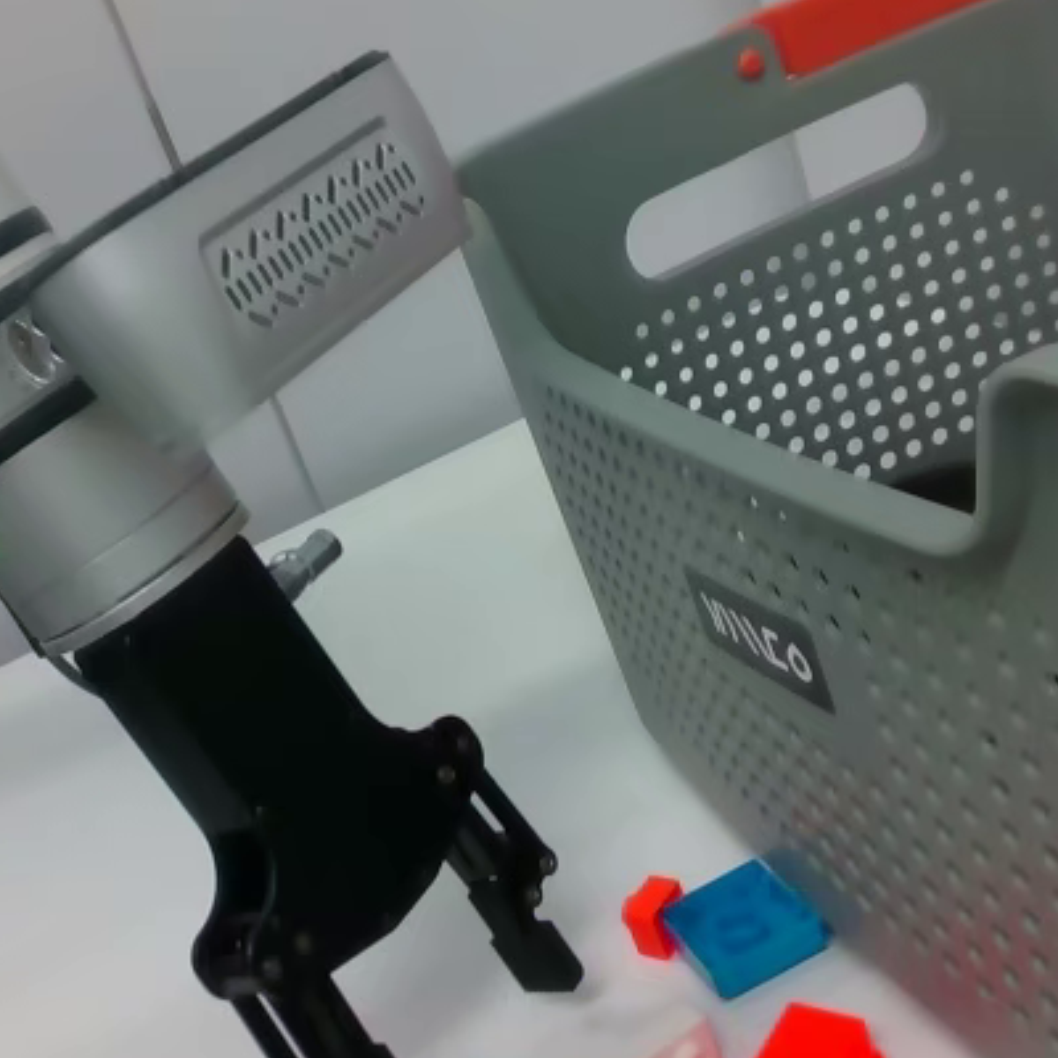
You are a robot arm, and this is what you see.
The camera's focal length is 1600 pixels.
- Determine the physical width of the blue block. I need it in centimeters.
= 3.4
